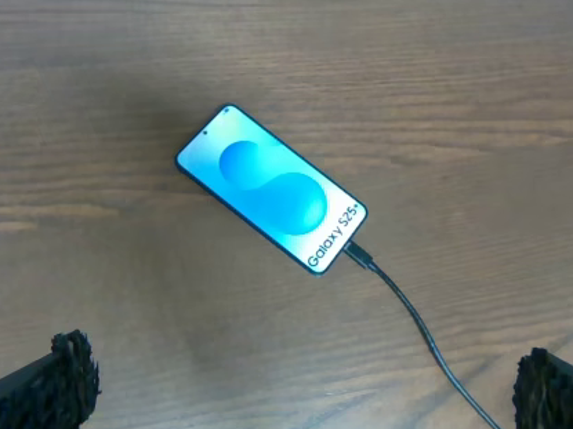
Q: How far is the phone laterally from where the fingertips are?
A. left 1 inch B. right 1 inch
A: A.
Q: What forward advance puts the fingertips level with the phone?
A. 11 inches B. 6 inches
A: A.
